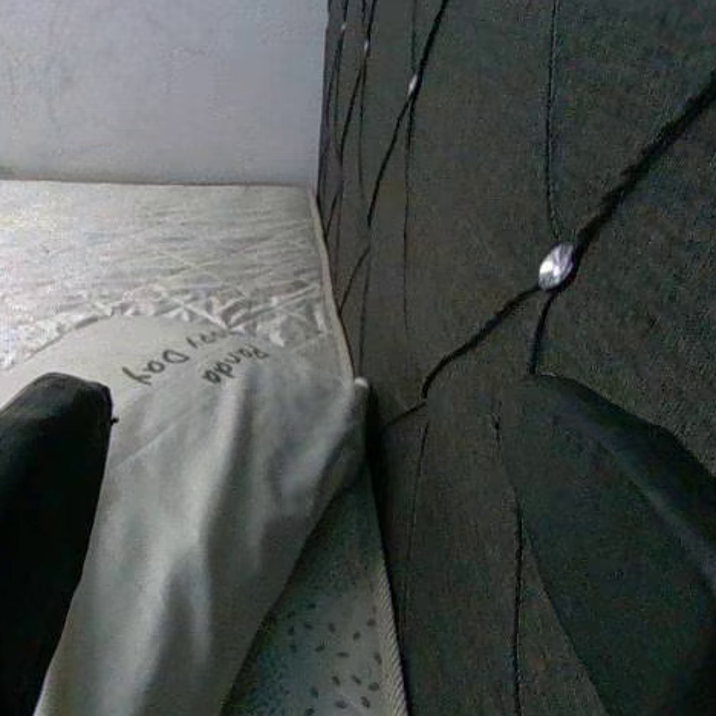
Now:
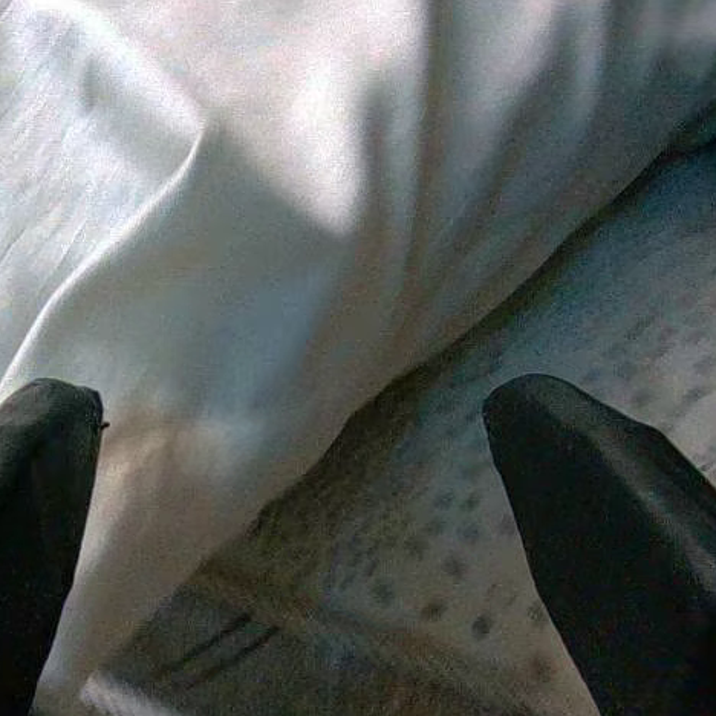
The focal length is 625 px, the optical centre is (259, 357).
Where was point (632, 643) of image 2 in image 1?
on the gripper
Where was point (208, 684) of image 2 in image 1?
out of view
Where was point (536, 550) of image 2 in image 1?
on the gripper
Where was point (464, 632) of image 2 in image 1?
out of view
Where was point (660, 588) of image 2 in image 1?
on the gripper
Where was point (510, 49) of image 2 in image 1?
[122, 713]
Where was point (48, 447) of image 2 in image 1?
on the gripper
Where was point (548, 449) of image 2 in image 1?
on the gripper
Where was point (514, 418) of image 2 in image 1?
on the gripper
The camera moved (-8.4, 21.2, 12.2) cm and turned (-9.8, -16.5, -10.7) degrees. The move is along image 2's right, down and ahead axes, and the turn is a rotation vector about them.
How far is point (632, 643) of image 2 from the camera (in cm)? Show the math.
Same point in image 1: it moves with the camera, so can't triangulate
Estimated depth ≈ 6.8 cm
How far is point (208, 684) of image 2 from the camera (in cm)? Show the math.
Same point in image 1: out of view, so can't triangulate
Estimated depth ≈ 23.4 cm
